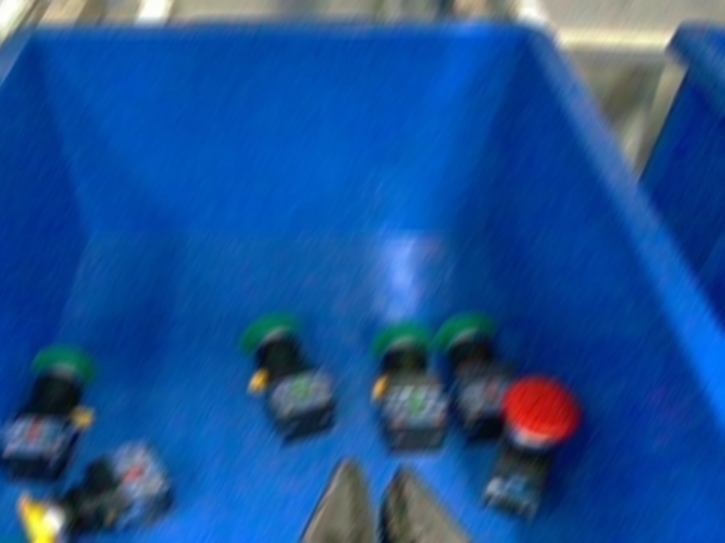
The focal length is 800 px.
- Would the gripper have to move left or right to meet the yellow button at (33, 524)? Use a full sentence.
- With respect to the fingers, the yellow button at (33, 524) is located on the left.
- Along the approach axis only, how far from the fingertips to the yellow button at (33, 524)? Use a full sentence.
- The approach-axis offset between the TCP and the yellow button at (33, 524) is 22.2 cm.
